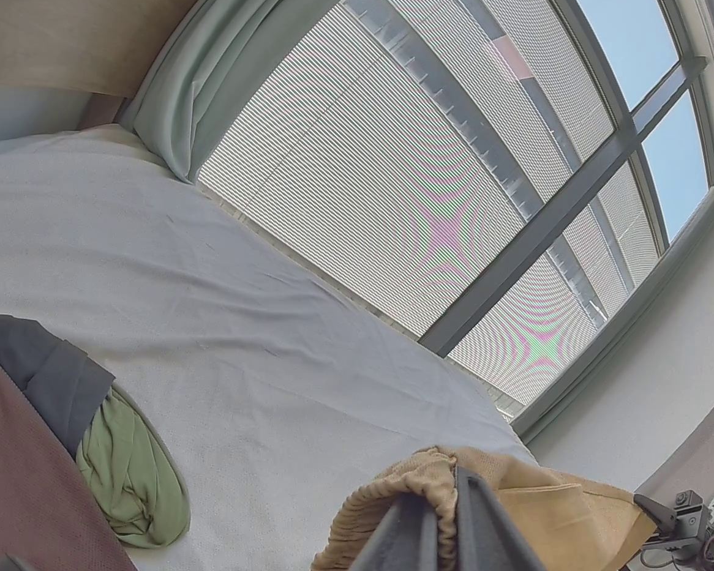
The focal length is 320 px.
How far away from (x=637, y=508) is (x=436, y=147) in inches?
51.11

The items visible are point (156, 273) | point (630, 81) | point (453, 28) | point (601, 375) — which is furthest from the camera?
point (601, 375)

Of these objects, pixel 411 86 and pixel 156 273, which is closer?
pixel 156 273

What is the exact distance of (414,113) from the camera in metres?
1.135

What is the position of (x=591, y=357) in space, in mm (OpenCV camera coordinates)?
(1496, 461, 1650)

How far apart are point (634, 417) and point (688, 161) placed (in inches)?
74.57

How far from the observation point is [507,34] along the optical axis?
3.388 feet

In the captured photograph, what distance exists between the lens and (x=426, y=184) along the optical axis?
1.279m

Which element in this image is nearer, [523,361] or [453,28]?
[453,28]

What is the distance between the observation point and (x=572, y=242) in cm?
143.9

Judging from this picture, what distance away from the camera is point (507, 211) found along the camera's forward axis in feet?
4.645

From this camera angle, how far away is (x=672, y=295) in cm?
147.2

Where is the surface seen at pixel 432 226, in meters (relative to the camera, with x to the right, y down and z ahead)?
(0.325, -0.267, 1.373)

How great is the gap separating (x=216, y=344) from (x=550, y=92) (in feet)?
5.346

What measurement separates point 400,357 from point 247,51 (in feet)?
3.630

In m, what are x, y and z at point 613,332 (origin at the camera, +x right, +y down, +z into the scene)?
(1.646, 0.295, 1.601)

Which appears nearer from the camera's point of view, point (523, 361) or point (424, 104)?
point (424, 104)

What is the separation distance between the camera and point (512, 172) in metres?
1.329

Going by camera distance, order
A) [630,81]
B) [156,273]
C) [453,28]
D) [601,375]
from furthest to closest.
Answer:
[601,375]
[630,81]
[453,28]
[156,273]

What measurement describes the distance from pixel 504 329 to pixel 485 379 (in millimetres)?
341

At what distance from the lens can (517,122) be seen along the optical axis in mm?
1219

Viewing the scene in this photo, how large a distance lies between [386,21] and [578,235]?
138.5cm

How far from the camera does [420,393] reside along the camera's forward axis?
3.082 ft
